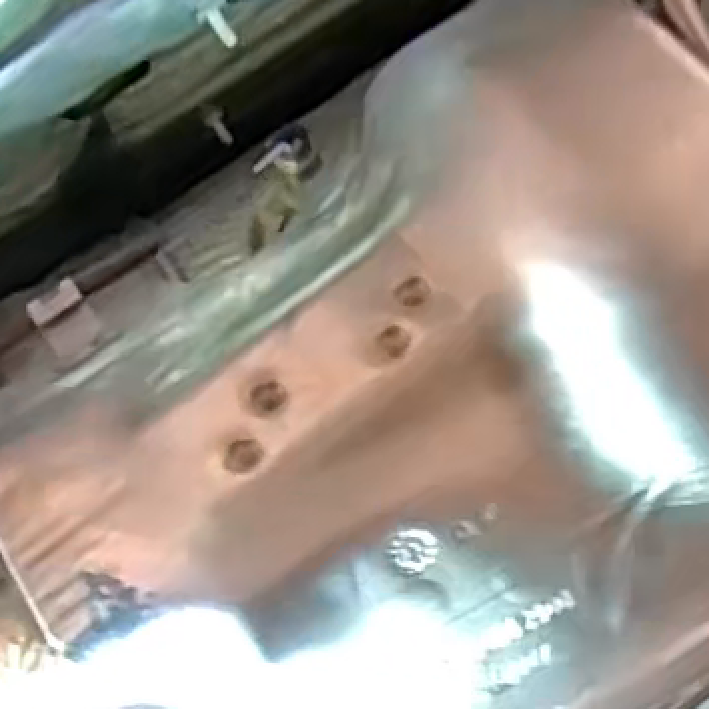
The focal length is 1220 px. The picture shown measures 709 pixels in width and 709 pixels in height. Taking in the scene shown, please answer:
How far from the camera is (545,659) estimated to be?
28.1 cm

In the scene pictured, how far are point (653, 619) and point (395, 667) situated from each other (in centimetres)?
6.3

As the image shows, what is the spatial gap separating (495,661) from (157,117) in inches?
13.75

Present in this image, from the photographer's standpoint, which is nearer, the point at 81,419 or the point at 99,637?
the point at 99,637

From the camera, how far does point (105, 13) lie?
423mm

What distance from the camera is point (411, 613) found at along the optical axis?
27.7 centimetres

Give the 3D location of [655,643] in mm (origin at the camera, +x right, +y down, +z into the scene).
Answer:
(72, 69, 283)

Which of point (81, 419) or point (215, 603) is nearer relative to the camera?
point (215, 603)

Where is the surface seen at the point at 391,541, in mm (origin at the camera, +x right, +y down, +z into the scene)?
(8, 42, 273)

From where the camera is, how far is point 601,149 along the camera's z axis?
0.909 ft

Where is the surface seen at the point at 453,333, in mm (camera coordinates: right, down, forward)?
(22, -4, 276)

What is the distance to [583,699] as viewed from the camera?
28.1 centimetres

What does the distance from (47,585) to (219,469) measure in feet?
0.161

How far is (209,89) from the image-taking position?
0.563 meters

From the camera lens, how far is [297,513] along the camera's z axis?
0.904ft

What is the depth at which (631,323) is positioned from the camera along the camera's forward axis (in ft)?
0.885

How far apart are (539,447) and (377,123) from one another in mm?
100

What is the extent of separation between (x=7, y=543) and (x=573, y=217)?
15.3 cm

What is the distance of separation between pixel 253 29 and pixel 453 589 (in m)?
0.316

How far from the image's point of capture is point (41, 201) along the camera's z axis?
1.851 feet
